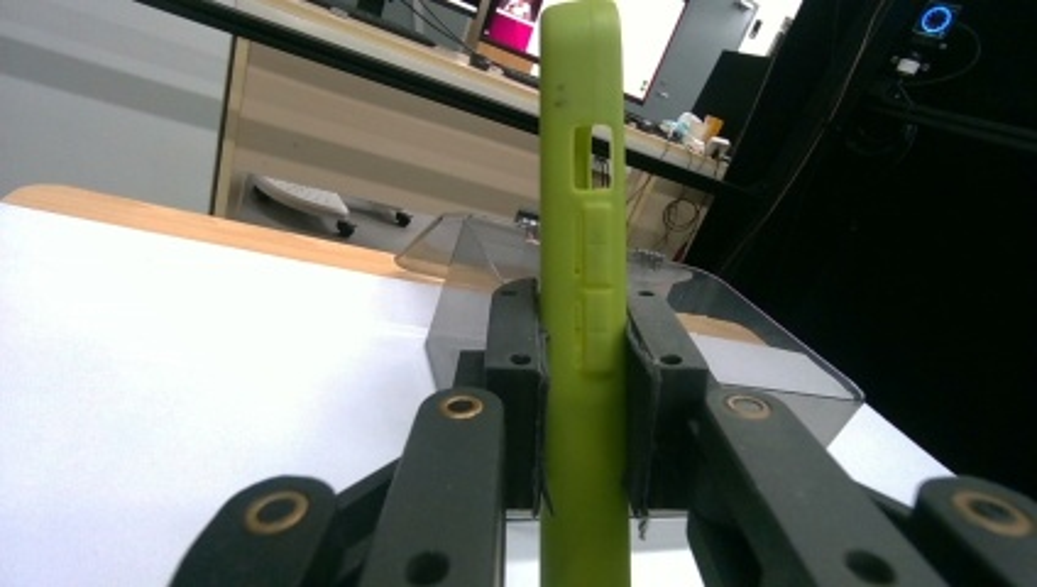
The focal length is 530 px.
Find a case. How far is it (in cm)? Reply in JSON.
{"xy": [583, 294], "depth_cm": 9.0}
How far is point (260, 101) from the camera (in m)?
1.269
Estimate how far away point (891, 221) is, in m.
1.347
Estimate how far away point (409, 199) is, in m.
1.525
